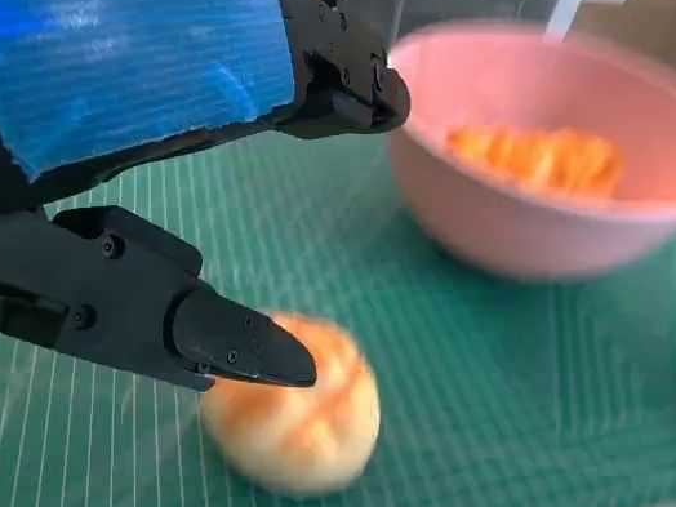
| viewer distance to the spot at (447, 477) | 23.0 centimeters. |
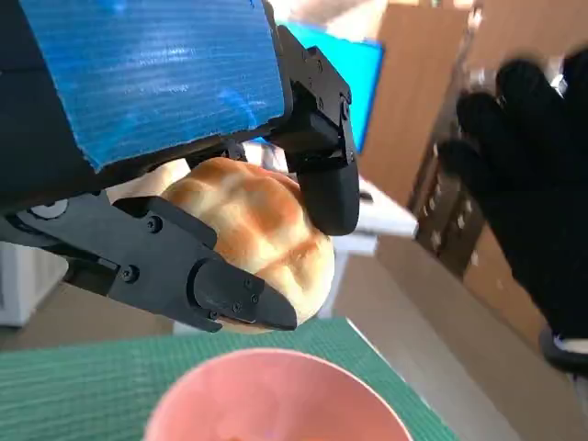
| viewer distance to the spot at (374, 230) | 109.2 centimeters. |
